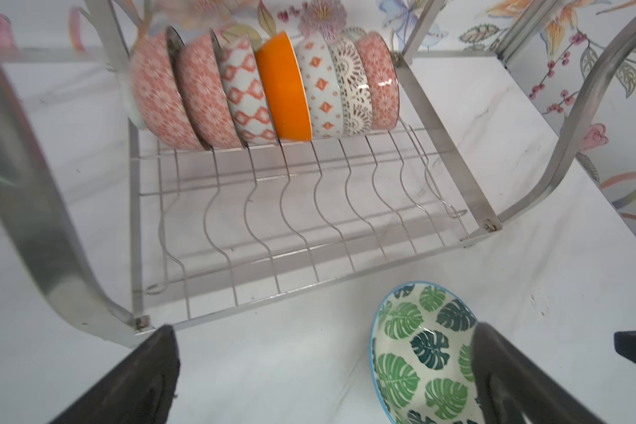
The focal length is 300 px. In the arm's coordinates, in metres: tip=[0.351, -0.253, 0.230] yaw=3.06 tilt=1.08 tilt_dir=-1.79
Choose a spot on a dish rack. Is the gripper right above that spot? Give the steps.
Dish rack: pixel (254, 224)
Going straight down, the gripper lands at: (265, 373)
Error right in the picture ≈ -0.028 m
Error up in the picture ≈ 0.132 m
Picture right, in the arm's axes = (cos(yaw), sin(yaw)) = (cos(3.06), sin(3.06)) = (-0.997, 0.082)
Picture up, in the arm's axes = (-sin(yaw), cos(yaw)) = (-0.082, -0.997)
Move = error right × picture right + error up × picture up = -0.028 × (-0.997, 0.082) + 0.132 × (-0.082, -0.997) = (0.017, -0.134) m
Target = tip + move = (0.351, -0.253) + (0.017, -0.134) = (0.368, -0.387) m
Length of the move = √(0.017² + (-0.134)²) = 0.135 m
Lined up (within 0.02 m)? 0.135 ≥ 0.02, so no
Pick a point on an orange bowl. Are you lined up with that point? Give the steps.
Orange bowl: pixel (275, 55)
Going straight down, the gripper lands at: (265, 373)
Error right in the picture ≈ -0.030 m (measured in the arm's xy plane; from this camera angle, the point appears right of the landing spot)
Error up in the picture ≈ 0.238 m
Picture right, in the arm's axes = (cos(yaw), sin(yaw)) = (cos(3.06), sin(3.06)) = (-0.997, 0.082)
Picture up, in the arm's axes = (-sin(yaw), cos(yaw)) = (-0.082, -0.997)
Move = error right × picture right + error up × picture up = -0.030 × (-0.997, 0.082) + 0.238 × (-0.082, -0.997) = (0.010, -0.240) m
Target = tip + move = (0.351, -0.253) + (0.010, -0.240) = (0.361, -0.493) m
Length of the move = √(0.010² + (-0.240)²) = 0.240 m
Lined up (within 0.02 m)? 0.240 ≥ 0.02, so no
